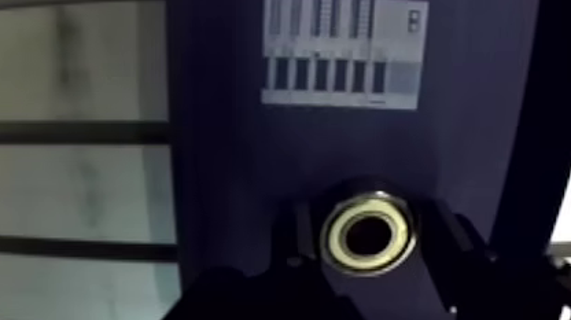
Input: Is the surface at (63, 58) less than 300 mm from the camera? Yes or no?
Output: yes
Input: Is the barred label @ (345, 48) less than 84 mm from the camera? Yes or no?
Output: no
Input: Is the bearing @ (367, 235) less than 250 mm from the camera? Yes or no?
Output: yes
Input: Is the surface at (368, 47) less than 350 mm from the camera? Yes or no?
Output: yes
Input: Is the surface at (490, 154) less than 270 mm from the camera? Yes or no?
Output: yes
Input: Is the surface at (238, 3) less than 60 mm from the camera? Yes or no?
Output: no
